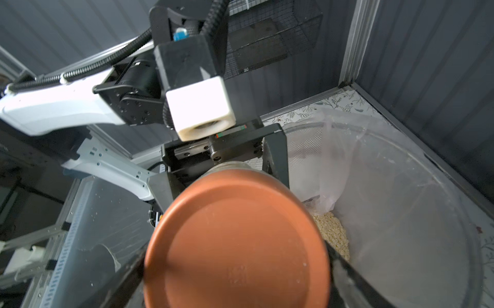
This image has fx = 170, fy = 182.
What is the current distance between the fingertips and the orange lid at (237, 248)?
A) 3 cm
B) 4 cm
A) 3 cm
